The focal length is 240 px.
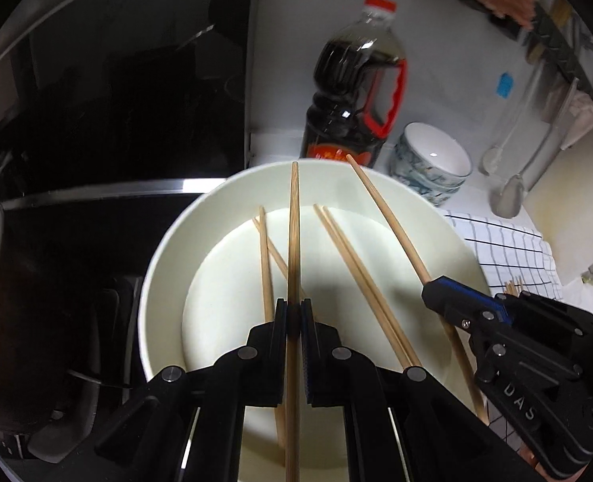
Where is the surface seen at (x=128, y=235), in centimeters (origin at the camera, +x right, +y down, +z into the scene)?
(-20.3, -0.8, 24.4)

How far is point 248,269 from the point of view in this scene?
217 millimetres

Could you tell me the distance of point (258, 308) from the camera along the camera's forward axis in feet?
0.649

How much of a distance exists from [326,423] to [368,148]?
0.885ft

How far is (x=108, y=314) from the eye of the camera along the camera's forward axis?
0.185m

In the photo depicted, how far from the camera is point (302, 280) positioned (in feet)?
0.718

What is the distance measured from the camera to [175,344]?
0.523ft

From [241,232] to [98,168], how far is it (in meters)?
0.247

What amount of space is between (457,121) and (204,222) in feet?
1.388

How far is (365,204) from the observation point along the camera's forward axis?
263 mm

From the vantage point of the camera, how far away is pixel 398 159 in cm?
30.8

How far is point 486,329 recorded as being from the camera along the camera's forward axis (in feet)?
0.285

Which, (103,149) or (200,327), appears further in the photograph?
(103,149)

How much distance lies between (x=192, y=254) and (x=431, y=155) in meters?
0.332

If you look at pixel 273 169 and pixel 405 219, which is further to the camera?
pixel 405 219

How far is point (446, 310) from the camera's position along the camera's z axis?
0.115 meters

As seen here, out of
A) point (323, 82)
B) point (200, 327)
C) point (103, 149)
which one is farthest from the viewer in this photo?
point (103, 149)

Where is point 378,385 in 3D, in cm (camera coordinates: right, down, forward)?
(2.5, 4.3, 6.0)

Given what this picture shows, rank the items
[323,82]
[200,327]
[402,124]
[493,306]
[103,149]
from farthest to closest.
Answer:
[402,124], [103,149], [323,82], [200,327], [493,306]

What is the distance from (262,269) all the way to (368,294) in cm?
10.1

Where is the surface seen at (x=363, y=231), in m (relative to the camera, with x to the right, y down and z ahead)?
(0.074, -0.011, 0.263)

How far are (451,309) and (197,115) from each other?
28.4 centimetres

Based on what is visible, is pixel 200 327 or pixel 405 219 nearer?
pixel 200 327
